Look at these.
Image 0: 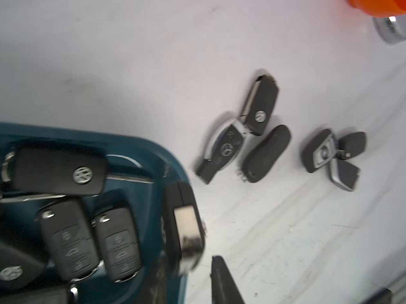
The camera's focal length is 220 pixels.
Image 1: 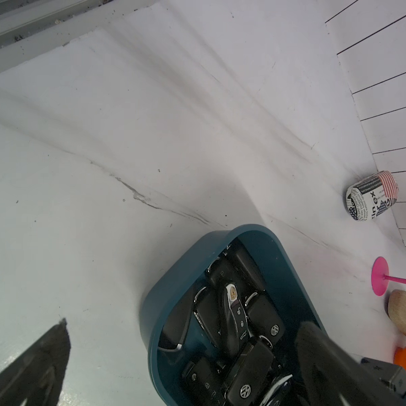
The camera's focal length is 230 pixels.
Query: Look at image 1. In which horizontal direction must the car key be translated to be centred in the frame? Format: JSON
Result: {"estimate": "left"}
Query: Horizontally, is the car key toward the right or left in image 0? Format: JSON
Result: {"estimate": "left"}
